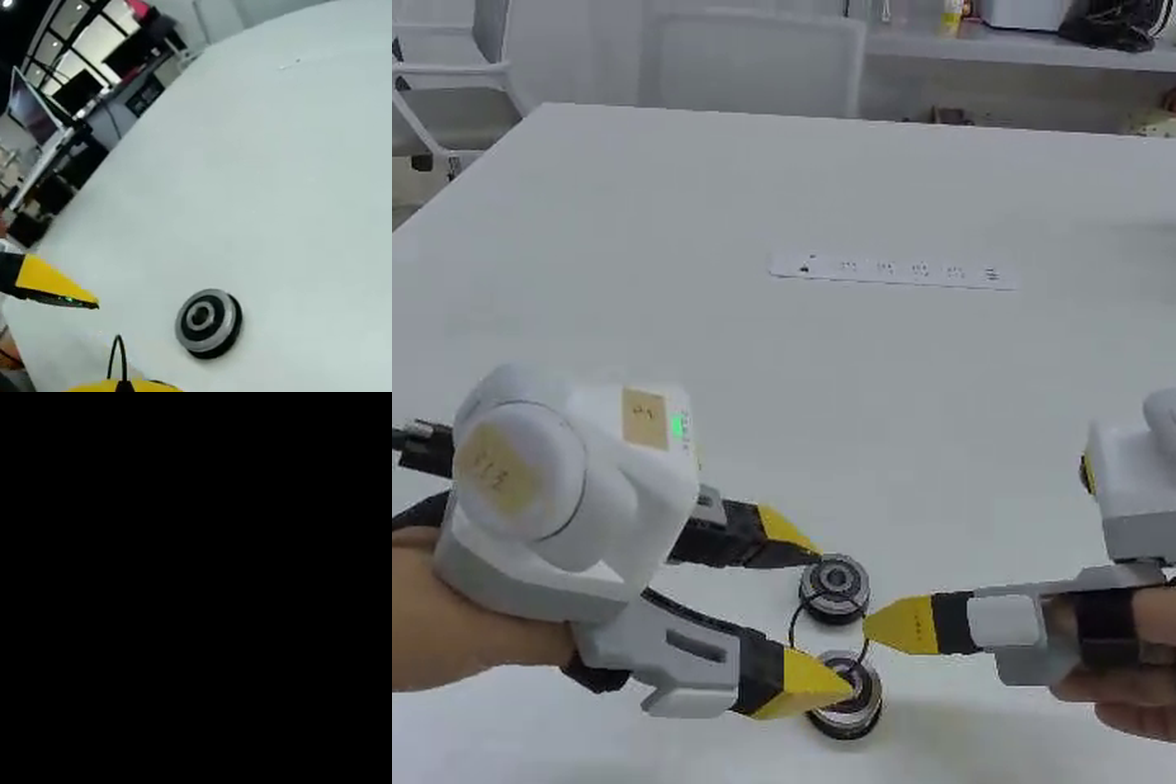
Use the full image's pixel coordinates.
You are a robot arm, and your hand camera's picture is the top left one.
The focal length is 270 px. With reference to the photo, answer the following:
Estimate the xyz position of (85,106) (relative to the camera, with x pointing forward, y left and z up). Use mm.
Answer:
(2516, 1072, 977)

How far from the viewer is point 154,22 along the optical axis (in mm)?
2061

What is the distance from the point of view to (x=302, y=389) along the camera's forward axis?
10.6cm

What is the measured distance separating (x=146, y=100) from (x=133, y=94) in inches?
4.77

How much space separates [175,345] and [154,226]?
0.151 m

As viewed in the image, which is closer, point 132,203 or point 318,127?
point 318,127

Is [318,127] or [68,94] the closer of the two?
[318,127]

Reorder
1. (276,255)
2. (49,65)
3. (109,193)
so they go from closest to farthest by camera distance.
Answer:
(276,255) < (109,193) < (49,65)

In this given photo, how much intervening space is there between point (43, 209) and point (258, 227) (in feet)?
12.495

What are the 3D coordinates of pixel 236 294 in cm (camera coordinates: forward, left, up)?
(17.6, -3.0, -6.6)

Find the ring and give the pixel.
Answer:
(118, 359)

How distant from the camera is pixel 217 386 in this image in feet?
0.428

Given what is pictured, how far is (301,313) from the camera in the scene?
0.464 feet

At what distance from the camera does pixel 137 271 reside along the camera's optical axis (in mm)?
256

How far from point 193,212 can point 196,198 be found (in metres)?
0.020

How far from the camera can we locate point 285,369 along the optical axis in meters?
0.120

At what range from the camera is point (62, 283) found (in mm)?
116

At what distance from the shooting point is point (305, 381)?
0.358ft
